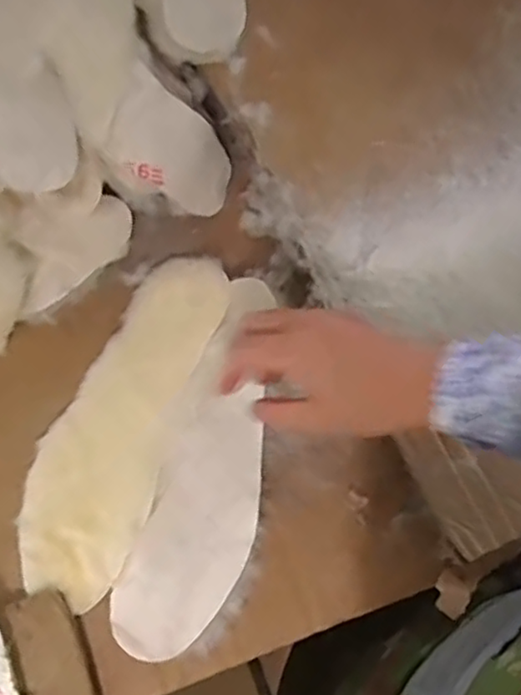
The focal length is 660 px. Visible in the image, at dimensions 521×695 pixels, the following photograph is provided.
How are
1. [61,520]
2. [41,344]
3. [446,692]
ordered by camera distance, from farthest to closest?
[41,344]
[61,520]
[446,692]

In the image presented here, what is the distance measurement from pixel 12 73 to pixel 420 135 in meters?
0.31

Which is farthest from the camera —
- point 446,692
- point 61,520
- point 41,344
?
point 41,344

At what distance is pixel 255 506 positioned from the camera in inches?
18.45

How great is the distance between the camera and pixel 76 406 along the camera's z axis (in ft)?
1.59

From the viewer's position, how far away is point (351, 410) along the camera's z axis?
38.5 centimetres

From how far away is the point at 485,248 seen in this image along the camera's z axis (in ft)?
1.67

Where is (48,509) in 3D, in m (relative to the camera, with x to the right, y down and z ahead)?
(-0.153, 0.117, 0.468)

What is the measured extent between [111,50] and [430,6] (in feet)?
0.87

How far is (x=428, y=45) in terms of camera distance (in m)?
0.54

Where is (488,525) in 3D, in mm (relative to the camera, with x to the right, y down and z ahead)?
(154, 120, 447)

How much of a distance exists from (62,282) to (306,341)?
0.735 ft

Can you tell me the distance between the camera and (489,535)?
44.5cm

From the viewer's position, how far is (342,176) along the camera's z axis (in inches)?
20.36

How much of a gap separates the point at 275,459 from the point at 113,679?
0.625 ft

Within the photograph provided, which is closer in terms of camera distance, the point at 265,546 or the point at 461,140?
the point at 265,546

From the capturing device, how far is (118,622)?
443mm

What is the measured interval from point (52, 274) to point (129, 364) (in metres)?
0.10

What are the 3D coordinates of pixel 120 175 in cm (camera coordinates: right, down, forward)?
(-10.7, -13.2, 51.1)

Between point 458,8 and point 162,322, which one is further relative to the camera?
point 458,8

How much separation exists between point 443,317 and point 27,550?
34.3 centimetres

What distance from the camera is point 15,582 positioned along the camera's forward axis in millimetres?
459

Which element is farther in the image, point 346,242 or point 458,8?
point 458,8
